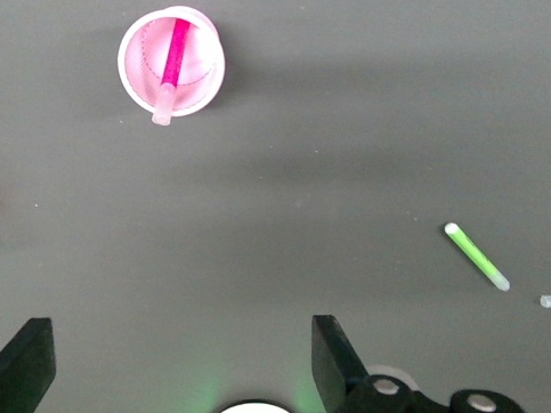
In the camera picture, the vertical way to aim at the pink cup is up.
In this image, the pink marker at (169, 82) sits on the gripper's left.
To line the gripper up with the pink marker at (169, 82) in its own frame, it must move 12.6 centimetres up.
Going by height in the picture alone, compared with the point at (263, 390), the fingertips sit higher.
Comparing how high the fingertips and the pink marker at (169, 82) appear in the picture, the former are lower.
